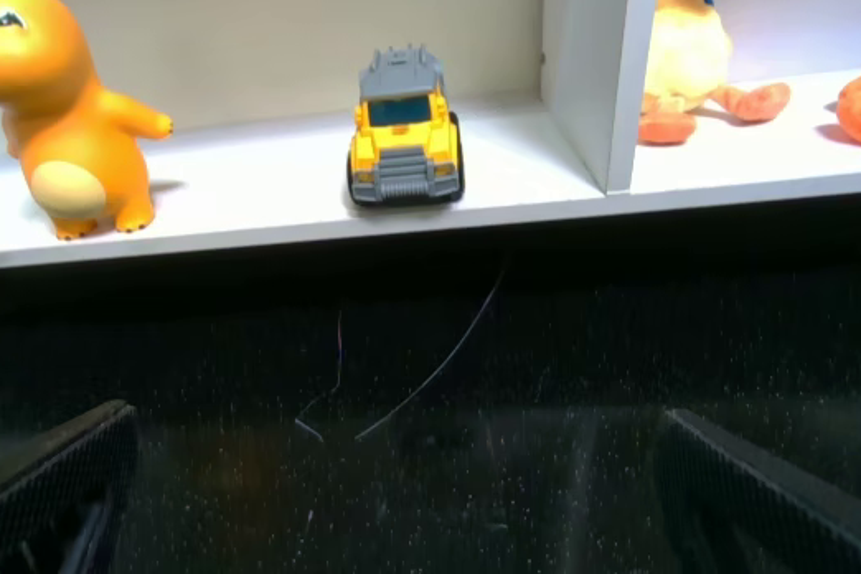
Depth reading at the yellow truck at column 404, row 150?

10.4 in

The yellow truck at column 404, row 150: how wide?

2.2 in

depth from camera for the orange round toy at column 17, row 55

10.1 in

what's the real distance the orange round toy at column 17, row 55 to the yellow truck at column 404, row 150

7.7 in

